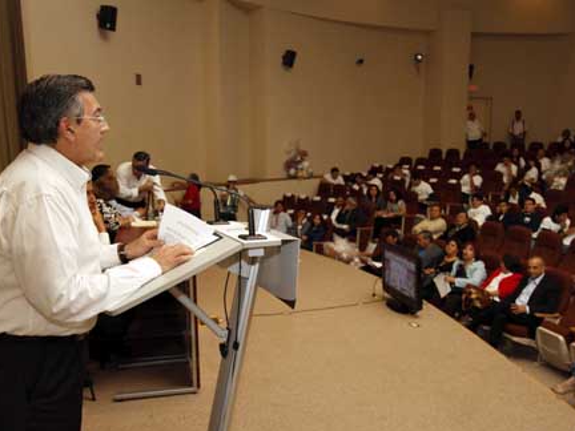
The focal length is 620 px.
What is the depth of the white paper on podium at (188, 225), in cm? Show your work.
Edge pixels: (161, 214), (216, 241)
Physical size across the view ~ 17.0 cm
Size in pixels = sqrt((216 - 161)**2 + (241 - 214)**2) = 61 px
Depth = focal length * physical size / size in pixels = 620 * 17.0 / 61 = 172.8 cm
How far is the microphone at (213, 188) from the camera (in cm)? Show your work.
Edge pixels: (143, 165), (264, 236)
Physical size across the view ~ 40.2 cm
Size in pixels = sqrt((264 - 143)**2 + (236 - 165)**2) = 140 px
Depth = focal length * physical size / size in pixels = 620 * 40.2 / 140 = 178.0 cm
